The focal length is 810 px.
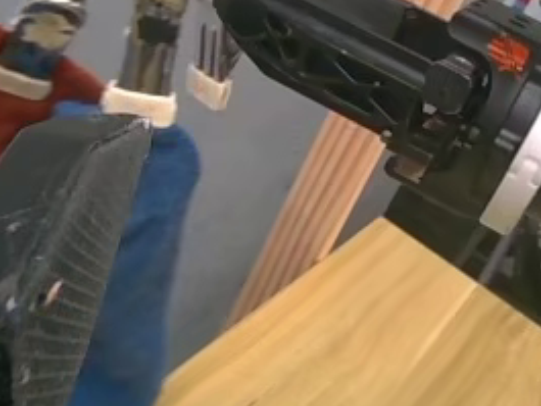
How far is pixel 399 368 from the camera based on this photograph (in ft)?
1.766

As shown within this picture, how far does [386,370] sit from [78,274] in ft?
1.576

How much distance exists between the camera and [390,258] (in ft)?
2.119

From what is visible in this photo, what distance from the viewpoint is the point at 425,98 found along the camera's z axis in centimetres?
21.2

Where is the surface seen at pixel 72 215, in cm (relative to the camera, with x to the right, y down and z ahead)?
(-1.8, 0.1, 7.4)

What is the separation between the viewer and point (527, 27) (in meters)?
0.222

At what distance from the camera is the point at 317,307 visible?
1.878 ft

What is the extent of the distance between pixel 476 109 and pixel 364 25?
0.039 meters

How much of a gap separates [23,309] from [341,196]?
20.17 inches

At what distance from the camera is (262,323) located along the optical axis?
54.8cm

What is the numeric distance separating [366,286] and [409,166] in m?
0.387

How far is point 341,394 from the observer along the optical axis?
1.678 ft

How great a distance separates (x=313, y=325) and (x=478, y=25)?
1.194 feet

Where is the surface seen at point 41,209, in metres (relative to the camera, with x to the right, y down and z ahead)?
(-0.020, 0.000, 0.072)

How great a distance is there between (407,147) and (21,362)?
0.560 ft

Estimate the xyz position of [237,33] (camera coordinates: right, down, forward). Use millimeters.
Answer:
(-9, -47, 226)

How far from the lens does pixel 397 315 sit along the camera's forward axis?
586 millimetres

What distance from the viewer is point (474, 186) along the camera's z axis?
0.733 feet
